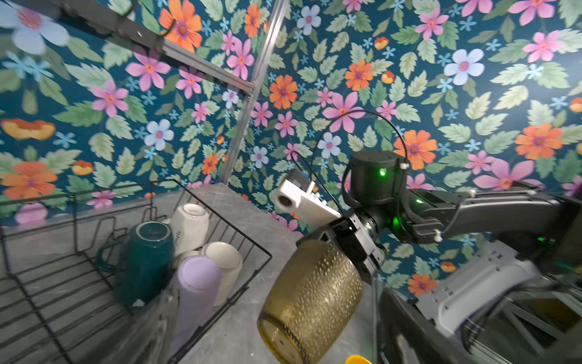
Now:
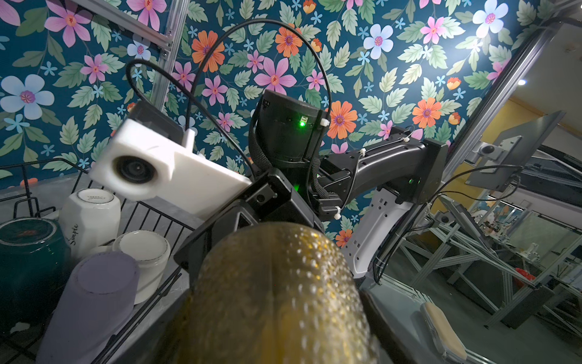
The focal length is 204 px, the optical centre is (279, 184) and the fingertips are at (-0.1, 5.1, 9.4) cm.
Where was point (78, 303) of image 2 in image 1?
[181, 293]
